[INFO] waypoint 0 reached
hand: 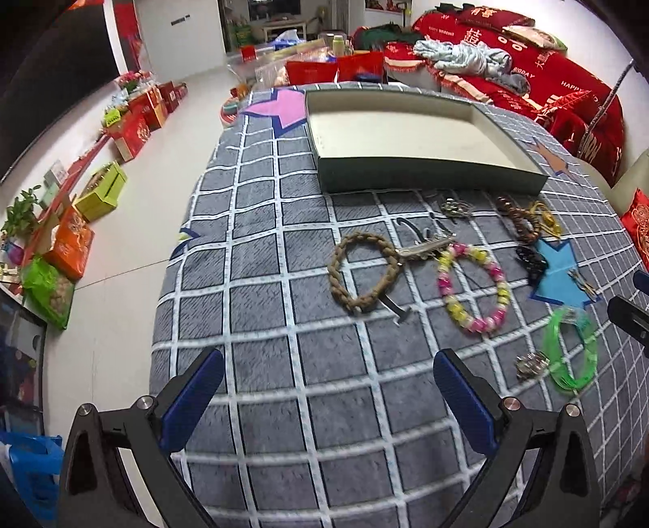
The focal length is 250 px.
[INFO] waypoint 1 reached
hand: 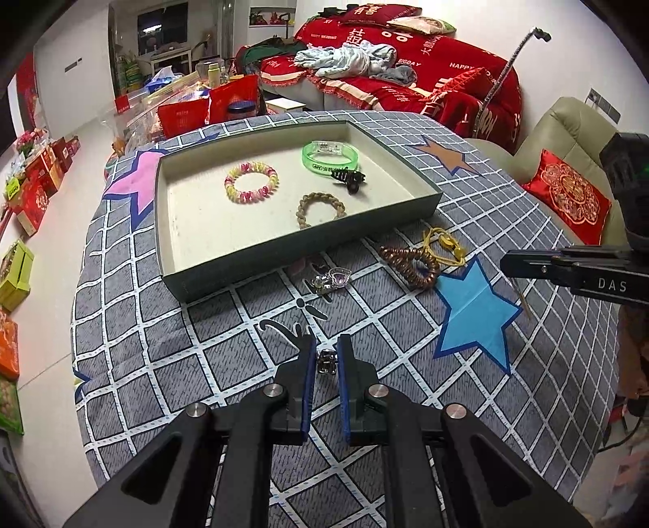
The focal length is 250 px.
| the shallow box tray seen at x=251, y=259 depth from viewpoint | 182 millimeters |
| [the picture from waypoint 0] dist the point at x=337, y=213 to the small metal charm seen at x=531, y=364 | 197 millimeters |
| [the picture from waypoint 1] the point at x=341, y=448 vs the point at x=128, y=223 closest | The point at x=341, y=448 |
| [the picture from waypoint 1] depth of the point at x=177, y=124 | 529 millimeters |
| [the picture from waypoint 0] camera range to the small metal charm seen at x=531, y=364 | 130 millimeters |
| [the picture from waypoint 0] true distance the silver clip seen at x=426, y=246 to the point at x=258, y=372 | 146 millimeters |
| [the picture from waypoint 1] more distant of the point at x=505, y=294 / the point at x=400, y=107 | The point at x=400, y=107 |
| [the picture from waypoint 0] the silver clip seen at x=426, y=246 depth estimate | 177 millimeters |
